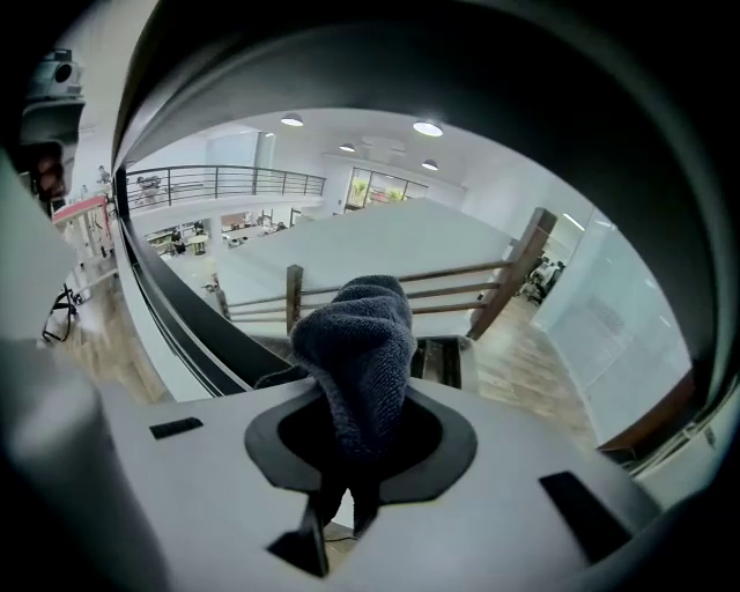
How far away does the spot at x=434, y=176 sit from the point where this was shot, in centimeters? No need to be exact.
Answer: 503 centimeters
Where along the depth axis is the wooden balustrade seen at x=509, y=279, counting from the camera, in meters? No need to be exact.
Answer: 1.14 meters
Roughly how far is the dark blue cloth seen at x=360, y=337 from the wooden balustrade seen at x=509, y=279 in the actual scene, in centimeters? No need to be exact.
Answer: 151 centimeters
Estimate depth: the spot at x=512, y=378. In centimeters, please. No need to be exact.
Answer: 118 centimeters
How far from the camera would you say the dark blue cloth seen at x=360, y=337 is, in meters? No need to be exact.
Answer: 0.09 meters
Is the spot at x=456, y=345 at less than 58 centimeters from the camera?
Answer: No
